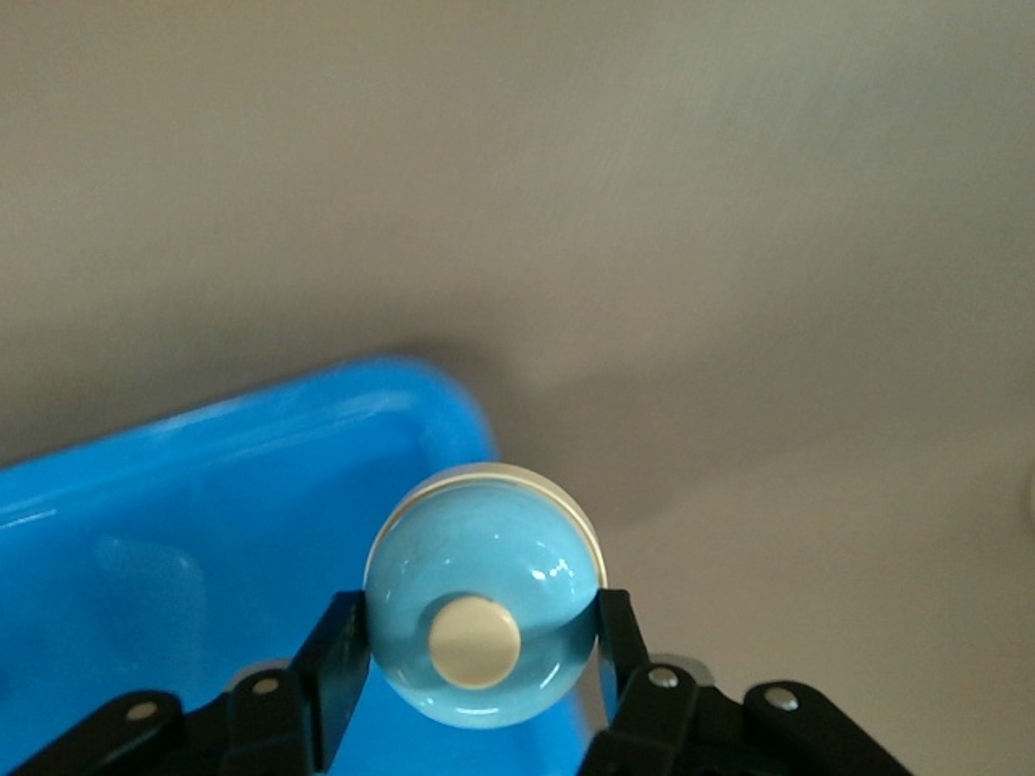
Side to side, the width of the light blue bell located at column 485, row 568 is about 5.3 centimetres.
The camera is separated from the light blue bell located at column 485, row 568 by 13.5 centimetres.
